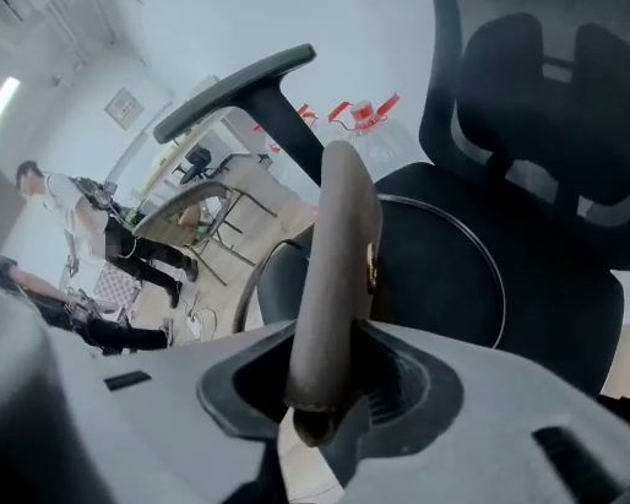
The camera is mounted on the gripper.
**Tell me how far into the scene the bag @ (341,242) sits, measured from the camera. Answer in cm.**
The camera is 10.2 cm from the bag @ (341,242).

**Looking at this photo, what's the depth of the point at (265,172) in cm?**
Somewhere near 181.5 cm.

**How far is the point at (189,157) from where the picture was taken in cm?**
Estimated at 218.8 cm.

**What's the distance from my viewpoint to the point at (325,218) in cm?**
The camera is 10.4 cm from the point at (325,218).

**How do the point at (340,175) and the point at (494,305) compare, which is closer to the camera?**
Looks like the point at (340,175).

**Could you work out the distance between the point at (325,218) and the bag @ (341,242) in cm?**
roughly 1.6 cm

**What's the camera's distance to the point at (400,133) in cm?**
The camera is 42.5 cm from the point at (400,133).

